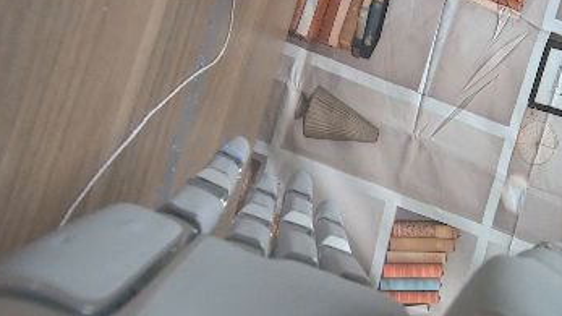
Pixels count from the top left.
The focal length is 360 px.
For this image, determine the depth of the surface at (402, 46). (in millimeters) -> 560
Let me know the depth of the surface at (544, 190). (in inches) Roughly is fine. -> 21
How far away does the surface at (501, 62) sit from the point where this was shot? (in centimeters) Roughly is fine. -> 54
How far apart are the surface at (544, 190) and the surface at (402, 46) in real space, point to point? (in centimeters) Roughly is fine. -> 31
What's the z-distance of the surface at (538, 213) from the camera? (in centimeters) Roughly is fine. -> 52
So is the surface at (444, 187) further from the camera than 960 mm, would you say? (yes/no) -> No.
